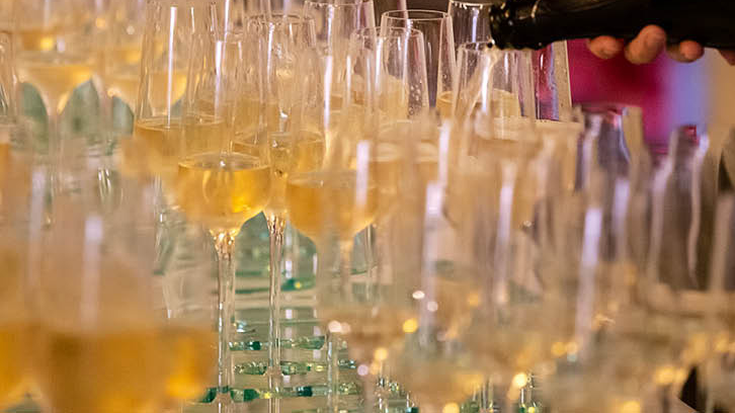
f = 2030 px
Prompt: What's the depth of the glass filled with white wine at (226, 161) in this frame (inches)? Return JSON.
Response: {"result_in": 46.5}

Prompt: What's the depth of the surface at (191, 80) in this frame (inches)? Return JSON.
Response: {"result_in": 47.6}

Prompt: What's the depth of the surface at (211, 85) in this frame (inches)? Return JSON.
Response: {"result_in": 47.4}

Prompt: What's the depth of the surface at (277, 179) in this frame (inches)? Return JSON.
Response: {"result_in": 46.5}

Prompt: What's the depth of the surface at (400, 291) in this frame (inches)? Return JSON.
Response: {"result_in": 40.1}

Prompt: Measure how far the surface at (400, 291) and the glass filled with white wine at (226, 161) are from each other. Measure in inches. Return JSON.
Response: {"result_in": 7.9}

